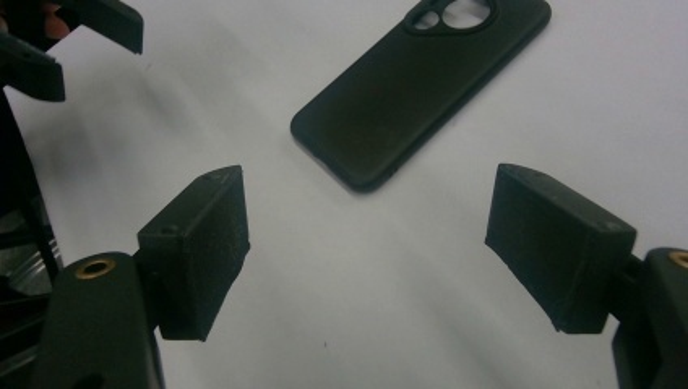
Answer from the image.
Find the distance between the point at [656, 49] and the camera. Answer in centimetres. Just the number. 18.7
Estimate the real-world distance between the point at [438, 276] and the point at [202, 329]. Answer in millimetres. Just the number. 121
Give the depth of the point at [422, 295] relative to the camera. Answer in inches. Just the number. 6.5
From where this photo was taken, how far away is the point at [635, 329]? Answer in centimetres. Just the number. 6.4
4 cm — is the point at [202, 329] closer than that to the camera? No.
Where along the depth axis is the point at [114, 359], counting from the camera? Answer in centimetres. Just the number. 4.9
